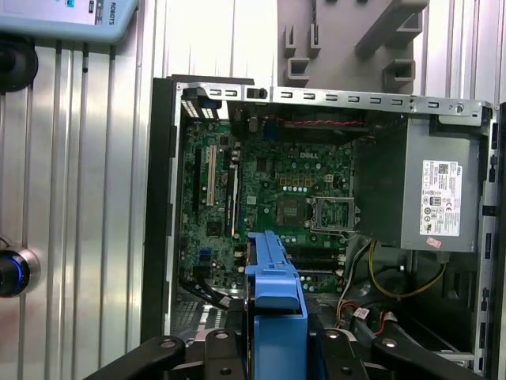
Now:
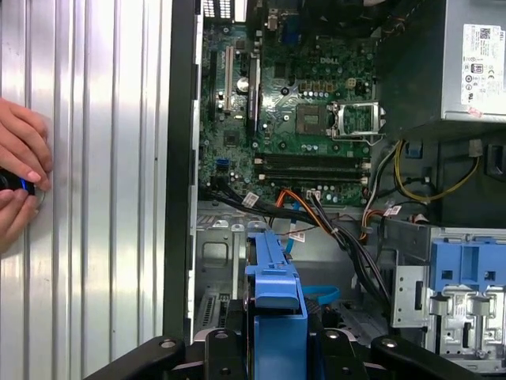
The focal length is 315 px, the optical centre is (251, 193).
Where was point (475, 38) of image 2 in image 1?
[434, 173]
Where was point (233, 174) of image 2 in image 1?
[215, 264]
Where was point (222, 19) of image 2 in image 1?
[206, 118]
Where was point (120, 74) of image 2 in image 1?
[112, 164]
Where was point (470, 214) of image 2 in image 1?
[437, 316]
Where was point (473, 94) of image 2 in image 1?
[432, 225]
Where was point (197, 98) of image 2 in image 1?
[170, 233]
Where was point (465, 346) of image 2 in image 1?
out of view
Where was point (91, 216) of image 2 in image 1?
[82, 296]
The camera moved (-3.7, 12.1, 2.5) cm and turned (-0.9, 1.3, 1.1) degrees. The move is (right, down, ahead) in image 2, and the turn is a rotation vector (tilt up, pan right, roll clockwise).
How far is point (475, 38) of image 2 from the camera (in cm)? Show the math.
Same point in image 1: (434, 173)
Lens distortion: small
Without the rotation = (434, 173) rotated by (0.9, -1.3, -1.1) degrees = (424, 165)
Shift in y = 165 - 38 = 127 px
Pixels from centre = 165 - 193 = -28 px
Depth = (focal length · move down - pixels from centre · move ahead) / shift = (315 · 12.1 - (-28) · 2.5) / 127 = (3811.5 - (-70)) / 127 = 3881.5 / 127 = 30.6 cm
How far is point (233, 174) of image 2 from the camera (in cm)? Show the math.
Same point in image 1: (215, 264)
Lens distortion: small
Without the rotation = (215, 264) rotated by (0.9, -1.3, -1.1) degrees = (209, 260)
Shift in y = 260 - 174 = 86 px
Pixels from centre = 260 - 193 = 67 px
Depth = (focal length · move down - pixels from centre · move ahead) / shift = (315 · 12.1 - 67 · 2.5) / 86 = (3811.5 - 167.5) / 86 = 3644 / 86 = 42.4 cm
